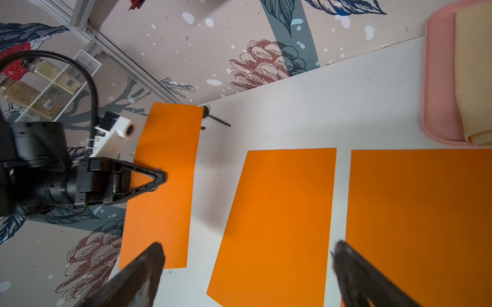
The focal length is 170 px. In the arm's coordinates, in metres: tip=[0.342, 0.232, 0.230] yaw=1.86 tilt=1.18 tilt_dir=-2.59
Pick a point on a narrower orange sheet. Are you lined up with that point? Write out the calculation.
Narrower orange sheet: at (272, 258)
Going straight down, the gripper lands at: (329, 274)
Gap right in the image ≈ -0.088 m
Gap up in the image ≈ 0.023 m
Image right, in the arm's axes = (cos(yaw), sin(yaw)) = (cos(1.86), sin(1.86)) = (-0.285, 0.958)
Image up, in the arm's axes = (-sin(yaw), cos(yaw)) = (-0.958, -0.285)
Move = gap right × image right + gap up × image up = -0.088 × (-0.285, 0.958) + 0.023 × (-0.958, -0.285) = (0.003, -0.091) m
Goal = tip + move = (0.342, 0.232) + (0.003, -0.091) = (0.345, 0.141) m
Distance to move = √(0.003² + (-0.091)²) = 0.091 m
Lined up (within 0.02 m)? 0.091 ≥ 0.02, so no
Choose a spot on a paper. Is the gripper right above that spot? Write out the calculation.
Paper: at (419, 219)
Going straight down, the gripper lands at: (329, 274)
Gap right in the image ≈ 0.122 m
Gap up in the image ≈ 0.052 m
Image right, in the arm's axes = (cos(yaw), sin(yaw)) = (cos(1.86), sin(1.86)) = (-0.285, 0.958)
Image up, in the arm's axes = (-sin(yaw), cos(yaw)) = (-0.958, -0.285)
Move = gap right × image right + gap up × image up = 0.122 × (-0.285, 0.958) + 0.052 × (-0.958, -0.285) = (-0.085, 0.102) m
Goal = tip + move = (0.342, 0.232) + (-0.085, 0.102) = (0.257, 0.334) m
Distance to move = √((-0.085)² + 0.102²) = 0.133 m
Lined up (within 0.02 m)? 0.133 ≥ 0.02, so no
